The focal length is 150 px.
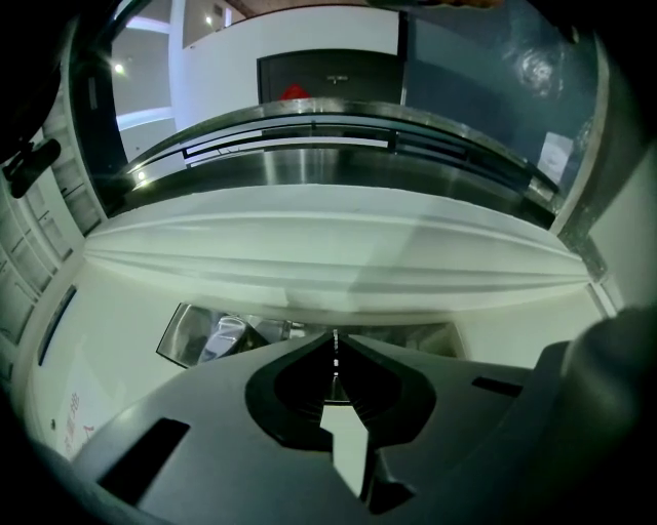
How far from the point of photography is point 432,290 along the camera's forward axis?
137mm

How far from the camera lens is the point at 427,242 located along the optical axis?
0.161 meters

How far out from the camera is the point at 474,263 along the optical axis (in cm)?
15.0

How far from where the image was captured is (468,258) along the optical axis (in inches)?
5.99

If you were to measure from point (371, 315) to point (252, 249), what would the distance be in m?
0.140

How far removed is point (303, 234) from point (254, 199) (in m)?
0.215

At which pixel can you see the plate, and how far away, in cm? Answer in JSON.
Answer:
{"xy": [205, 334], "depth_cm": 13.0}

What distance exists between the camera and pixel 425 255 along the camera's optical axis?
0.154 m

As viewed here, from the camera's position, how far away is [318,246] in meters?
0.157

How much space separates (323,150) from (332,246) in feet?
0.881

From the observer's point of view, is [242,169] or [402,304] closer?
[402,304]

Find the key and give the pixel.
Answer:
(335, 356)

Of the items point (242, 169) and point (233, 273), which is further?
point (242, 169)

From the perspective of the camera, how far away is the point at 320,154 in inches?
11.95

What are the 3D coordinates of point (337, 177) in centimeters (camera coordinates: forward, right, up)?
(33.9, 1.5, 19.5)

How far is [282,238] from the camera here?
0.162 m

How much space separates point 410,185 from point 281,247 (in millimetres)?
346

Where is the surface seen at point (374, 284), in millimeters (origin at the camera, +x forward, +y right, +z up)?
(140, 40, -22)

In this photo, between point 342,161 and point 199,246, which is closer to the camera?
point 199,246
